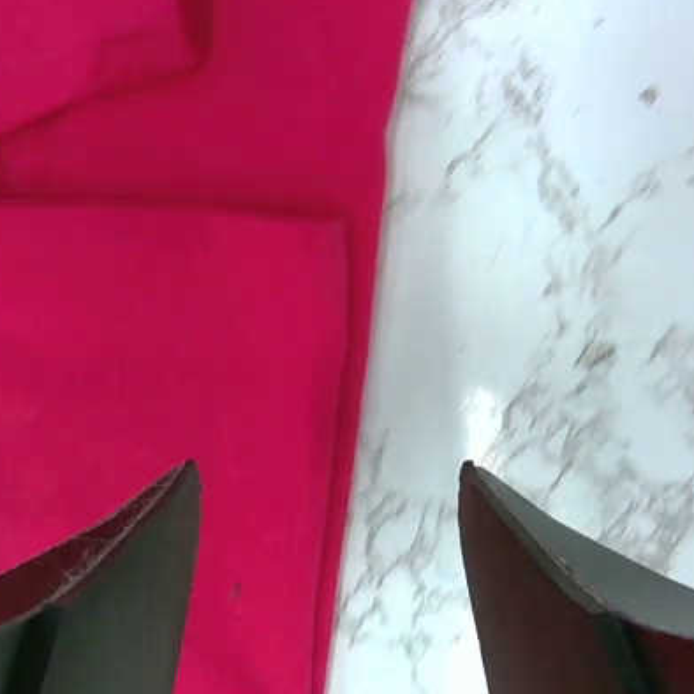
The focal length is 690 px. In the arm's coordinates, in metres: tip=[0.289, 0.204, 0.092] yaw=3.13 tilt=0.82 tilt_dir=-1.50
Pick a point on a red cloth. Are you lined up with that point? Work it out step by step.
Red cloth: at (272, 131)
Where the gripper would land, going straight down: (350, 440)
Offset right in the picture: about -0.023 m
Offset up in the picture: about 0.098 m
Picture right, in the arm's axes = (cos(yaw), sin(yaw)) = (cos(3.13), sin(3.13)) = (-1.000, 0.012)
Picture up, in the arm's axes = (-sin(yaw), cos(yaw)) = (-0.012, -1.000)
Move = offset right * picture right + offset up * picture up = -0.023 * (-1.000, 0.012) + 0.098 * (-0.012, -1.000) = (0.022, -0.098) m
New position = tip + move = (0.289, 0.204) + (0.022, -0.098) = (0.311, 0.106) m
Distance to move = sqrt(0.022^2 + (-0.098)^2) = 0.100 m
Lined up (within 0.02 m)? 0.100 >= 0.02, so no
